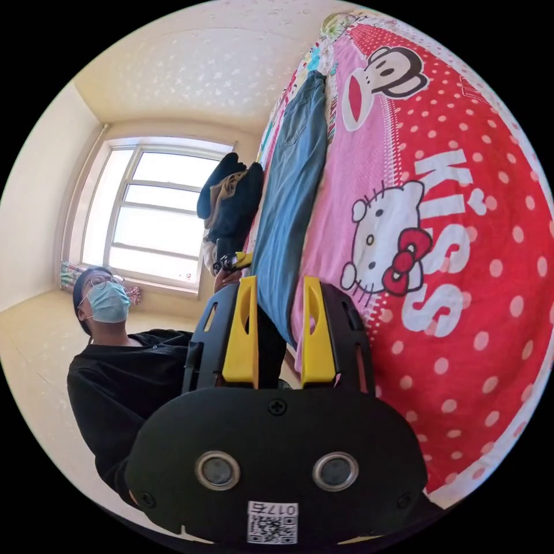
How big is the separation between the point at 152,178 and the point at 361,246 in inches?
89.60

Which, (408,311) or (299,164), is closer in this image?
(408,311)

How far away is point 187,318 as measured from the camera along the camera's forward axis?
4.975ft

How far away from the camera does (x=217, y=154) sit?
1464 mm

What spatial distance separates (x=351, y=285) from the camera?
4.18 inches

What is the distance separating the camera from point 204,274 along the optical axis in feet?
5.030

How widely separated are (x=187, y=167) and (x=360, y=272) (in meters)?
2.176

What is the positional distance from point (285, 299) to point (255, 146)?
1967 mm

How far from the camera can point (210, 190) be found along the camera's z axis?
1.795 ft

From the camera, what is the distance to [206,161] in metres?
1.492

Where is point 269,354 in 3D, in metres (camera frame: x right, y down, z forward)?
(-0.018, 0.199, 0.424)

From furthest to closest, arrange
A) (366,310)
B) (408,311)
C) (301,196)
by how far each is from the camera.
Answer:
(301,196) > (366,310) > (408,311)

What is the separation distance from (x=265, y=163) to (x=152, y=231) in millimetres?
1531

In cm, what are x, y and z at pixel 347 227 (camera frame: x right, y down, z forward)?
(5.9, -4.6, 12.1)

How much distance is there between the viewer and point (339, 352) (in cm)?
6.7

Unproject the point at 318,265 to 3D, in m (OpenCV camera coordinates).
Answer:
(0.041, -0.017, 0.151)

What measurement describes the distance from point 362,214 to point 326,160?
0.132 metres

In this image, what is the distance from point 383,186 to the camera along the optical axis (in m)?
0.087

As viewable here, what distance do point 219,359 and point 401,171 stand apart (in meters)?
0.152

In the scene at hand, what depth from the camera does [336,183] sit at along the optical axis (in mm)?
145

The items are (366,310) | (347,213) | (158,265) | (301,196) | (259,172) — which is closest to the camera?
(366,310)

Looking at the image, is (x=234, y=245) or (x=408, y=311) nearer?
(x=408, y=311)

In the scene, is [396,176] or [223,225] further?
[223,225]
